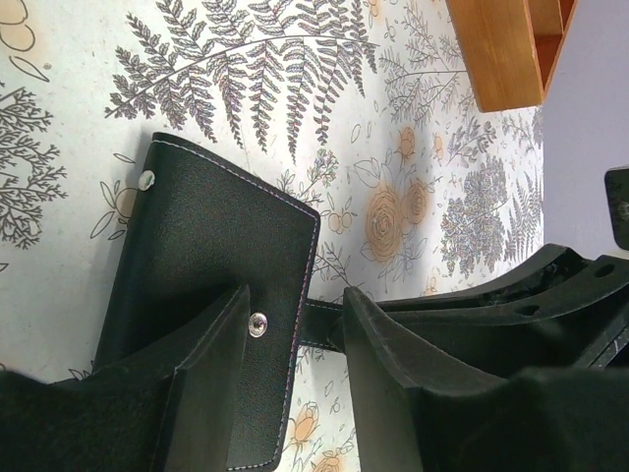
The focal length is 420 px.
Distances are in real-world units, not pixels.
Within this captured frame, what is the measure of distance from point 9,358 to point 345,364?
0.511ft

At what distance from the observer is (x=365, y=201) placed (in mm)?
233

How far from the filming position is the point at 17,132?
108 mm

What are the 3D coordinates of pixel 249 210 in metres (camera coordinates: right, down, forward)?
(-0.024, -0.009, 0.153)

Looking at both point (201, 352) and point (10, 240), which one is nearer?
point (201, 352)

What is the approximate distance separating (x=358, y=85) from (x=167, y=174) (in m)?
0.131

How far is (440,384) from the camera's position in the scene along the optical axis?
6.7cm

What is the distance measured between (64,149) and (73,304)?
45mm

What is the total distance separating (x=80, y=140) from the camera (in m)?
0.121

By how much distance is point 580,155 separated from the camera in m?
0.536

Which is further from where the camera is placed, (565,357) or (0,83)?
(565,357)

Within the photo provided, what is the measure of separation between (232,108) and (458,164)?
0.218 meters

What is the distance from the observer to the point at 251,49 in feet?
0.552

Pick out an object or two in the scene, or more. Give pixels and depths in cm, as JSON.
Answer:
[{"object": "card holder", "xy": [207, 236], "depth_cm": 14.1}]

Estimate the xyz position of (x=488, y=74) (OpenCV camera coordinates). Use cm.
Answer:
(13.4, -12.4, 32.7)

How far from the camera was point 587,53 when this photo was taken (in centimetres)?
50.9

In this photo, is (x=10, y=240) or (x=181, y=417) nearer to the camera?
(x=181, y=417)

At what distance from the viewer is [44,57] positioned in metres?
0.113
